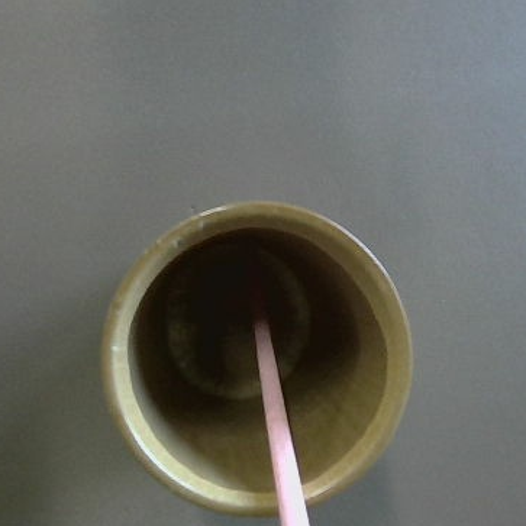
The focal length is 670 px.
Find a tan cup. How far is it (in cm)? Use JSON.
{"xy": [116, 362], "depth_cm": 17.3}
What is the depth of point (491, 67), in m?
0.313
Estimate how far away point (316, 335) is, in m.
0.283
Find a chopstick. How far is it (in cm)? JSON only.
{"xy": [278, 438], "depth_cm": 18.5}
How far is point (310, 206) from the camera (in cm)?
30.7
